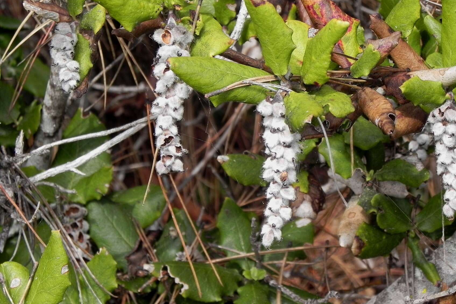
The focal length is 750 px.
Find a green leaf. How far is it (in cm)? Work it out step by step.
Pixel: (219, 78)
Opposite edges: (169, 63), (266, 92)
Size in the image = sqrt((266 - 169)^2 + (92 - 63)^2) = 101 px
Real size: about 5.6 cm
Distance = focal length * real size / size in the image = 750 * 5.6 / 101 = 41.6 cm
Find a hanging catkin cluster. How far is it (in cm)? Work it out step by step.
Pixel: (169, 95)
Opposite edges: (167, 173), (170, 17)
Size in the image = sqrt((170 - 167)^2 + (173 - 17)^2) = 156 px
Real size: about 8.7 cm
Distance = focal length * real size / size in the image = 750 * 8.7 / 156 = 41.8 cm
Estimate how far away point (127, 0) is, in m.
0.412
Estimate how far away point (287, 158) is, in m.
0.404
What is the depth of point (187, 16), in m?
0.450
